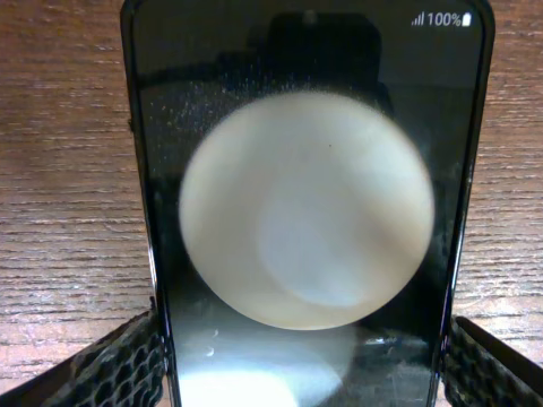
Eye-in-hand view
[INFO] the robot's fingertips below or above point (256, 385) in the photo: above
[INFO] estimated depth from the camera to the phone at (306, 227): 87 millimetres
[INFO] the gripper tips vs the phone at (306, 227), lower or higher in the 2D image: lower
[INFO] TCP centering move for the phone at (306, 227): 1 millimetre to the left; 29 millimetres up
